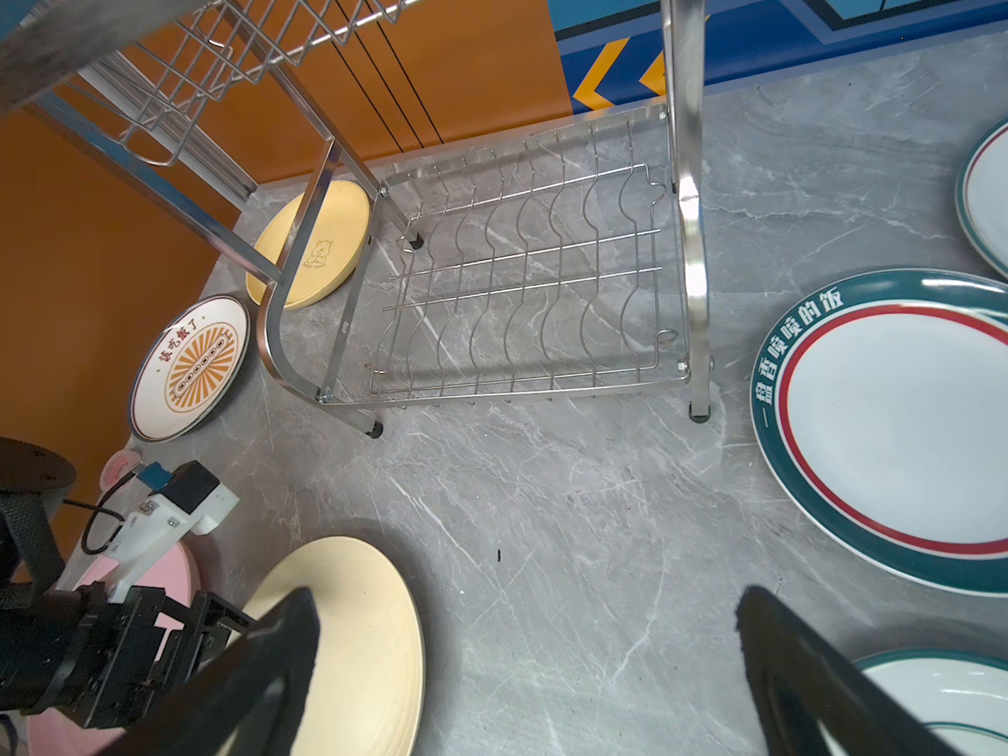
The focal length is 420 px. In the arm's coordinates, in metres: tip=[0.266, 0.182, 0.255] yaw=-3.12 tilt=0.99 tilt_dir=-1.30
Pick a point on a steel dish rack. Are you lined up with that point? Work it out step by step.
Steel dish rack: at (530, 285)
Where the gripper would land, going straight down: (644, 601)
Offset right in the picture ≈ -0.080 m
Offset up in the picture ≈ 0.278 m
Picture right, in the arm's axes = (cos(yaw), sin(yaw)) = (cos(-3.12), sin(-3.12)) = (-1.000, -0.022)
Picture up, in the arm's axes = (-sin(yaw), cos(yaw)) = (0.022, -1.000)
Move = offset right · picture right + offset up · picture up = -0.080 · (-1.000, -0.022) + 0.278 · (0.022, -1.000) = (0.086, -0.276) m
Goal = tip + move = (0.266, 0.182) + (0.086, -0.276) = (0.352, -0.094) m
Length of the move = √(0.086² + (-0.276)²) = 0.289 m
Lined up (within 0.02 m)? 0.289 ≥ 0.02, so no
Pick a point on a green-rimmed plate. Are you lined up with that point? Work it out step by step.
Green-rimmed plate: at (950, 416)
Where the gripper would land, going straight down: (644, 601)
Offset right in the picture ≈ 0.210 m
Offset up in the picture ≈ 0.099 m
Picture right, in the arm's axes = (cos(yaw), sin(yaw)) = (cos(-3.12), sin(-3.12)) = (-1.000, -0.022)
Picture up, in the arm's axes = (-sin(yaw), cos(yaw)) = (0.022, -1.000)
Move = offset right · picture right + offset up · picture up = 0.210 · (-1.000, -0.022) + 0.099 · (0.022, -1.000) = (-0.208, -0.104) m
Goal = tip + move = (0.266, 0.182) + (-0.208, -0.104) = (0.058, 0.078) m
Length of the move = √((-0.208)² + (-0.104)²) = 0.233 m
Lined up (within 0.02 m)? 0.233 ≥ 0.02, so no
